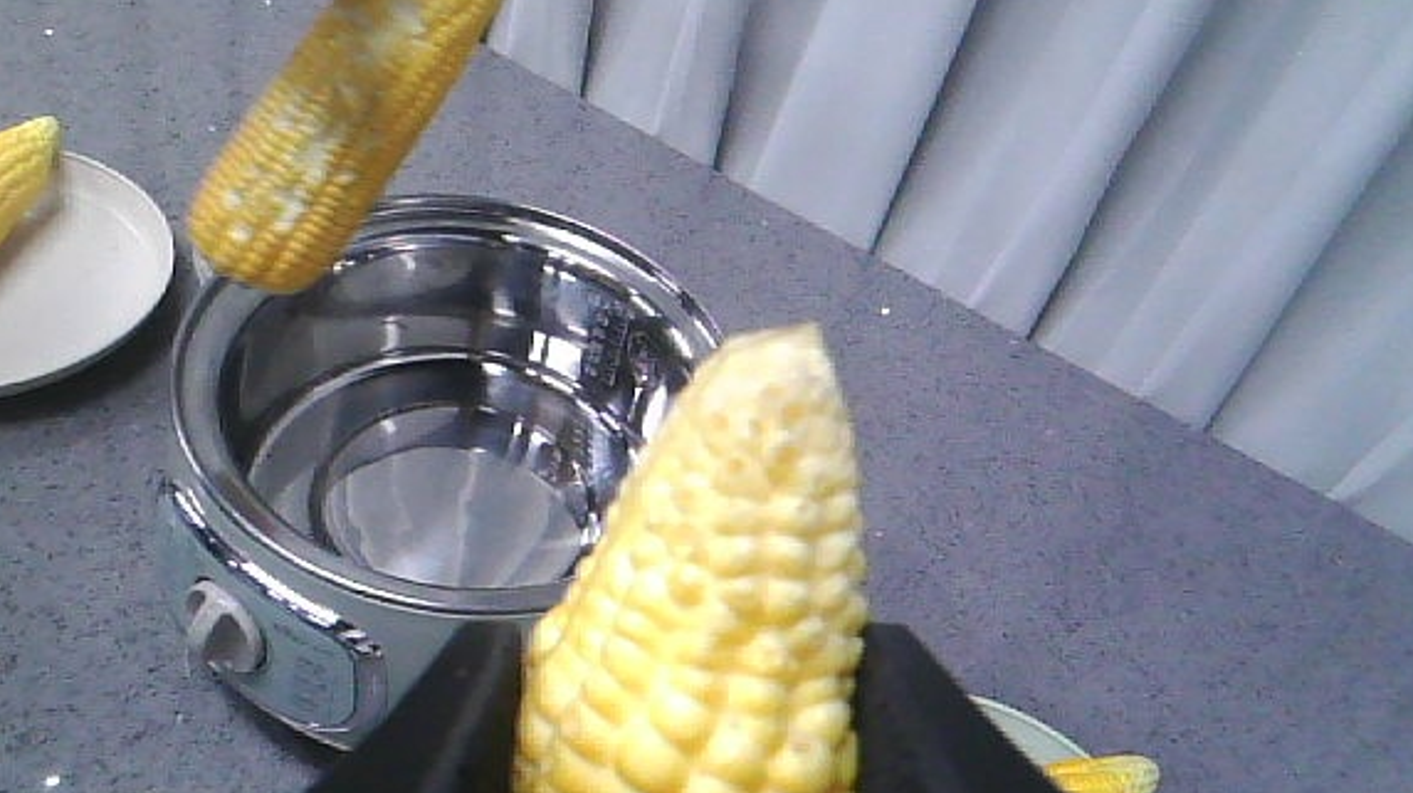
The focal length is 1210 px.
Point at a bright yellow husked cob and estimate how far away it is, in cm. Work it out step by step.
Location: (334, 124)
Opposite edges: (285, 65), (410, 149)
Apparent size = sqrt((410 - 285)^2 + (149 - 65)^2) = 151 px
True size ≈ 4.1 cm
Depth = focal length * true size / apparent size = 1210 * 4.1 / 151 = 32.9 cm
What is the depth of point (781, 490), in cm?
10.9
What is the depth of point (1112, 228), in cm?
77.4
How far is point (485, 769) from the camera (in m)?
0.10
